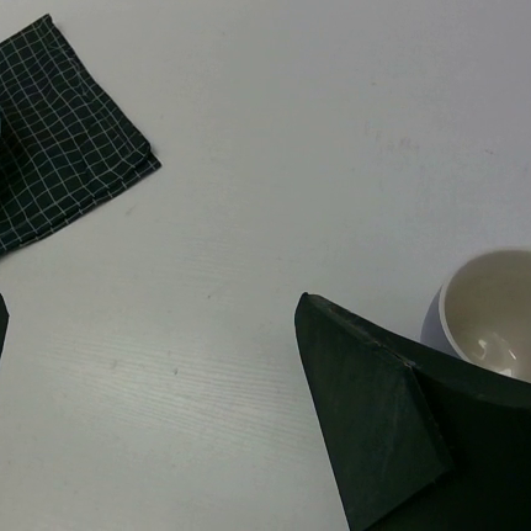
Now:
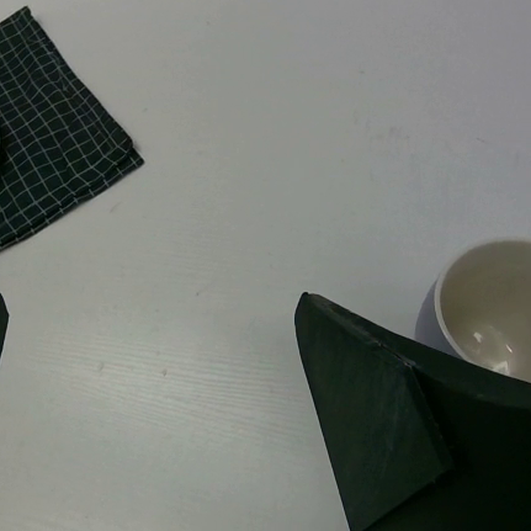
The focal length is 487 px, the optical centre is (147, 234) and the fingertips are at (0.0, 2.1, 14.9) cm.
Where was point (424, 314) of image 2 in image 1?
[429, 321]
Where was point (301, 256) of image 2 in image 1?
[309, 262]
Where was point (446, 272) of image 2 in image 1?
[450, 279]
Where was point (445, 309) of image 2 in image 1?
[449, 316]
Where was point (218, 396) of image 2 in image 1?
[227, 395]
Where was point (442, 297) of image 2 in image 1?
[447, 304]
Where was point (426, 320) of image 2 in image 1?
[431, 327]
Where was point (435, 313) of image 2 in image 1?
[440, 320]
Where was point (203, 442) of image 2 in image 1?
[212, 440]
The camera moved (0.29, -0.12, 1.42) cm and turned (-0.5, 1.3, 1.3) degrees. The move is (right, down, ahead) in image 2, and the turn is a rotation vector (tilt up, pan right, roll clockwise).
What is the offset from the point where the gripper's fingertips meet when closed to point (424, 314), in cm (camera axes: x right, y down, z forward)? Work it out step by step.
In image 1: (429, 321)
Lens distortion: small
Corrected for the turn = (429, 321) rotated by (0.5, -1.3, -1.3) degrees = (416, 309)
Disparity in x = 416 − 424 = -8 px, too small to triangulate
Estimated depth ≈ 27.5 cm
Right of the camera ≈ 15.8 cm
Down from the camera ≈ 4.6 cm
Offset = (right, down, depth) − fingertips = (15.8, 4.6, 27.5) − (0.0, 2.1, 14.9) = (15.8, 2.5, 12.6) cm
Is that point where the fingertips would close? no
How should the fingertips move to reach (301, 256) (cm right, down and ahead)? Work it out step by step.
In image 1: (309, 262)
Lens distortion: small
Corrected for the turn = (309, 262) rotated by (0.5, -1.3, -1.3) degrees = (297, 254)
Disparity in x = 297 − 301 = -4 px, too small to triangulate
Estimated depth ≈ 38.7 cm
Right of the camera = (x − centre x) × depth / focal length = (301 − 147) × 38.7 / 487 = 12.2 cm
Down from the camera = (y − centre y) × depth / focal length = (256 − 234) × 38.7 / 487 = 1.7 cm
Offset = (right, down, depth) − fingertips = (12.2, 1.7, 38.7) − (0.0, 2.1, 14.9) = (12.2, -0.4, 23.8) cm
Is that point where the fingertips would close? no
